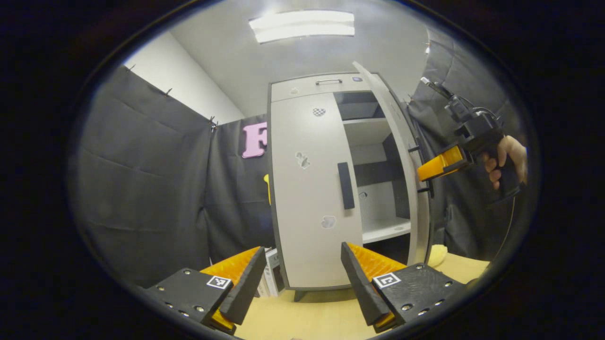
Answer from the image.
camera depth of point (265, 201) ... 97 cm
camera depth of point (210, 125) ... 120 cm
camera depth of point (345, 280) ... 36 cm
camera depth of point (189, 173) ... 88 cm
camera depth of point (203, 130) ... 110 cm
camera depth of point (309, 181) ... 47 cm
